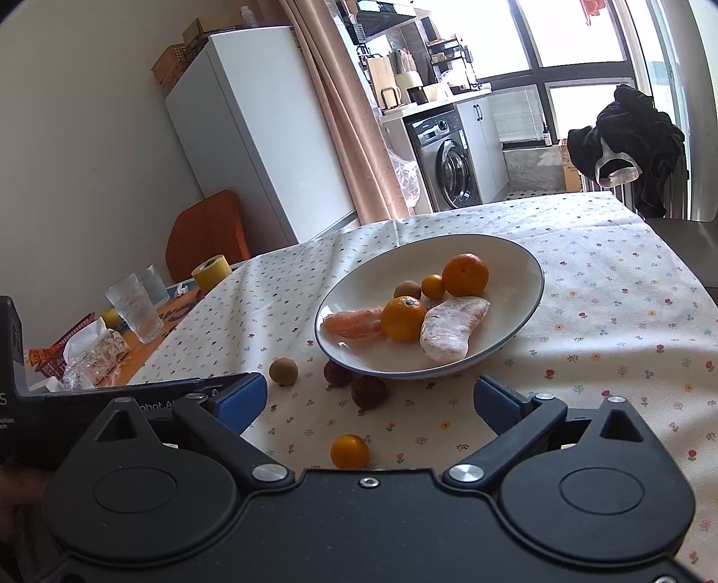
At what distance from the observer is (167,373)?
15.30 inches

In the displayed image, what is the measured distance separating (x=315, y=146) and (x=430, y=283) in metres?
1.03

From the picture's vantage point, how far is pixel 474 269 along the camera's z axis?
28.9 cm

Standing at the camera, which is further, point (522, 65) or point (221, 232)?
point (522, 65)

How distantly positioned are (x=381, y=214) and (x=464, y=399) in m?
1.20

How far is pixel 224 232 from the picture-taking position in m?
1.14

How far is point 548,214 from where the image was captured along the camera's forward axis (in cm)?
41.0

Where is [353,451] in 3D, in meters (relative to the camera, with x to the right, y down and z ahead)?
(-0.009, 0.096, 0.191)

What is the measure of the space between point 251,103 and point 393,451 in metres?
1.11

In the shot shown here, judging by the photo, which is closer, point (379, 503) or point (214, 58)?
point (379, 503)

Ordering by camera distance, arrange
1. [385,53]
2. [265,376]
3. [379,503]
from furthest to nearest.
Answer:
[385,53], [265,376], [379,503]

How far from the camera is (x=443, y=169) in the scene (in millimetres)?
1757

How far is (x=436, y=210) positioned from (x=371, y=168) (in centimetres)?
58.3

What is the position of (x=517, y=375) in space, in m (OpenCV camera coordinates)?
(0.105, 0.056, 0.216)

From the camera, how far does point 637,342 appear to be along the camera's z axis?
0.602ft

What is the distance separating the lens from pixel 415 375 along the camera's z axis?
0.20 m

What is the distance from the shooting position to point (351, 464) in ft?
0.62

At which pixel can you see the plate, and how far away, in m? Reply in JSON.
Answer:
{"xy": [516, 264], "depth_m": 0.281}
